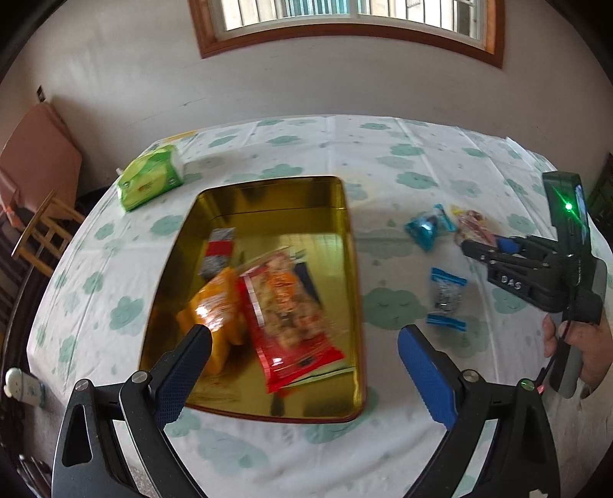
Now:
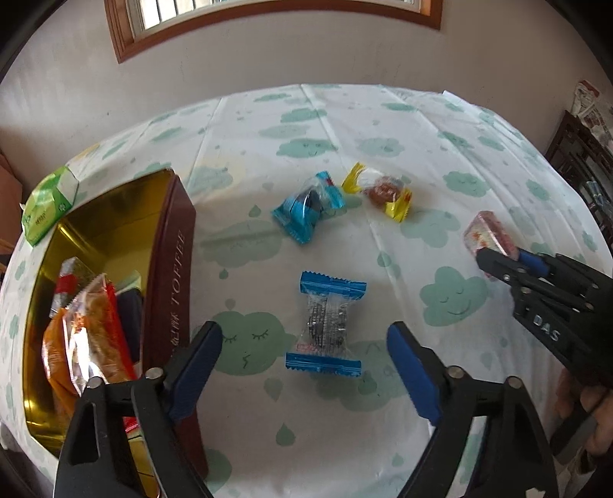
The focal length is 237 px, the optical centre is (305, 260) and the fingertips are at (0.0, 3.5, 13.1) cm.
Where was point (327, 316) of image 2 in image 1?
[450, 294]
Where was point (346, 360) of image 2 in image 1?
[459, 321]
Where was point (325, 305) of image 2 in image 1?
[448, 288]
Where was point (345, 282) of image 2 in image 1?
[455, 277]
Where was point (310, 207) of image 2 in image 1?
[434, 227]
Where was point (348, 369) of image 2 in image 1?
[460, 327]
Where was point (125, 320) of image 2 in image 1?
[305, 285]
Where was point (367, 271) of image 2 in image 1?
[464, 274]
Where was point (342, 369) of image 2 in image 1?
[457, 326]
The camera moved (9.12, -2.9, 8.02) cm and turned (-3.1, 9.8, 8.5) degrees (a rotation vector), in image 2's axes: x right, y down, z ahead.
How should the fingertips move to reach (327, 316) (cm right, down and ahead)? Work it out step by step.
Match in image 1: (450, 294)
Lens distortion: too large to triangulate
Depth ~ 13.1 cm
Right of the camera = (x - centre x) * depth / focal length = (327 - 305) * 13.1 / 237 = 1.2 cm
Down from the camera = (y - centre y) * depth / focal length = (316 - 260) * 13.1 / 237 = 3.1 cm
From the fingertips = (right, down, depth) - fingertips = (1.2, 3.1, 13.1) - (0.0, 3.5, 13.1) = (1.2, -0.4, 0.0) cm
Between the fingers? yes
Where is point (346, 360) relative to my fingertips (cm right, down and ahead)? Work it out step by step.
Match in image 1: (459, 321)
Lens distortion: noticeable, but triangulation still works here
Corrected for the turn = (459, 321) rotated by (3.1, -9.8, -8.5) degrees = (411, 285)
Disparity in y = 285 - 360 = -75 px
Pixels from centre = 285 - 260 = 25 px
Depth = (focal length * move down - pixels from centre * move ahead) / disparity = (237 * (-2.9) - 25 * 8.02) / (-75) = (-687.3 - 200.5) / (-75) = -887.8 / (-75) = 11.8 cm
Right of the camera ~ 2.3 cm
Down from the camera ~ 5.4 cm
From the fingertips = (right, down, depth) - fingertips = (2.3, 5.4, 11.8) - (0.0, 3.5, 13.1) = (2.3, 1.9, -1.3) cm
Between the fingers? maybe
